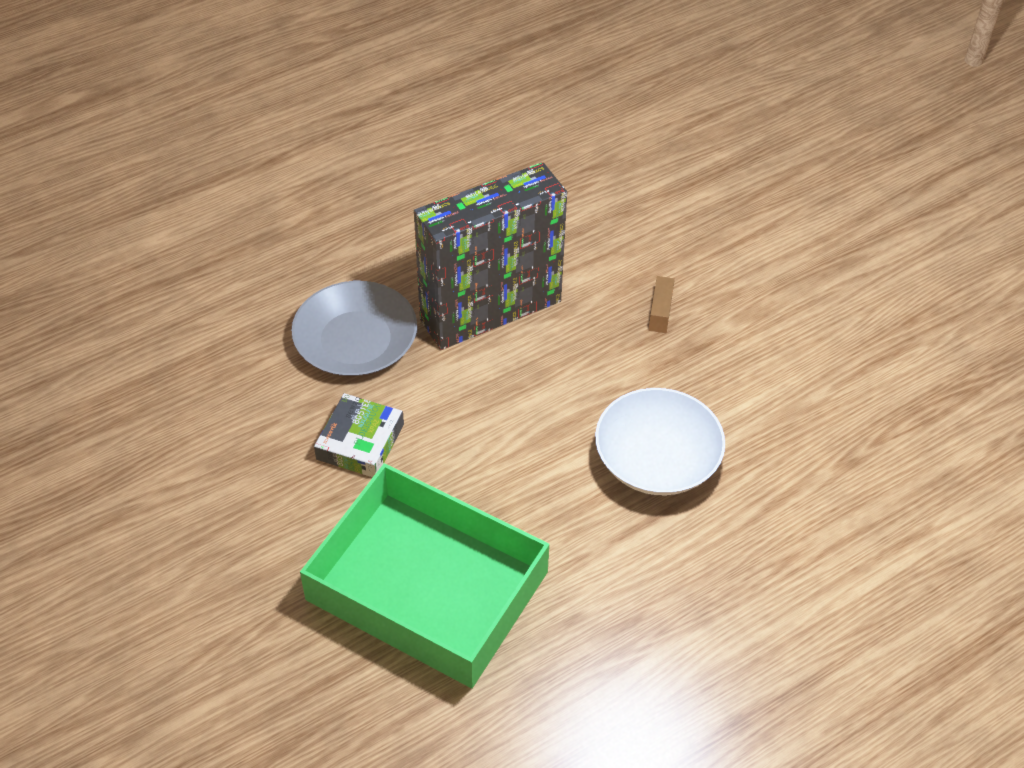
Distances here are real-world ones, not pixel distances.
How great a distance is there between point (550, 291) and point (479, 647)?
1.747 ft

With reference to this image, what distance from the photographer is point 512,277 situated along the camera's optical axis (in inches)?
70.35

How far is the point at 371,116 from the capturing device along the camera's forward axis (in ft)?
6.878

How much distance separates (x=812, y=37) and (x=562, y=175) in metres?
0.500

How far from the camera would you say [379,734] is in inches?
58.95

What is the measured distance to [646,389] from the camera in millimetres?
1728

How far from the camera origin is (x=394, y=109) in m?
2.107

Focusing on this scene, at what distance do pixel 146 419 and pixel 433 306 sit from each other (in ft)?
1.225

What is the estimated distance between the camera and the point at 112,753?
58.31 inches

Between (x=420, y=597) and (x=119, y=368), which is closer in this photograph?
(x=420, y=597)

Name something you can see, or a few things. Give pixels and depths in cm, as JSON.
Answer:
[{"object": "bowl", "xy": [660, 441], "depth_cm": 173.2}]

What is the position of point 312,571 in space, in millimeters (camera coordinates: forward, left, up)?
(1569, 217, -204)

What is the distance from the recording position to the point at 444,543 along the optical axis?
1.640m

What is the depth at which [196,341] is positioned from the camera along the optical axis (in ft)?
5.993

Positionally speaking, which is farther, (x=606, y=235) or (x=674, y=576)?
(x=606, y=235)

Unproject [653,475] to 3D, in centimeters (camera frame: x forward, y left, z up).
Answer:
(170.1, -16.7, -10.8)

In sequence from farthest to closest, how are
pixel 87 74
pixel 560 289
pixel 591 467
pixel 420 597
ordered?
pixel 87 74 → pixel 560 289 → pixel 591 467 → pixel 420 597

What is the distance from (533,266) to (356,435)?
1.009 ft
